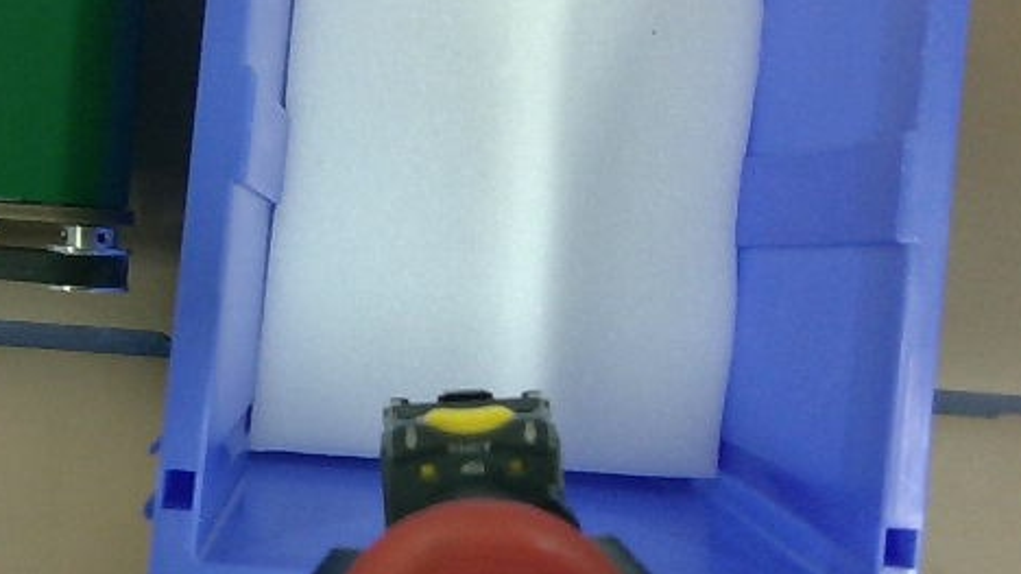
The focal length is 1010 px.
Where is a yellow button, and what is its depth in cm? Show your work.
Pixel: (485, 417)
Edge pixels: (427, 424), (511, 417)
Apparent span = √((511 − 427)² + (424 − 417)²) = 84 px
Actual span ≈ 1.4 cm
Depth = focal length × actual span / apparent span = 1010 × 1.4 / 84 = 16.8 cm
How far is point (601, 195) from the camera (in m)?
0.384
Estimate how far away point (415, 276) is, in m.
0.379
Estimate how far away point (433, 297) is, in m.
0.379
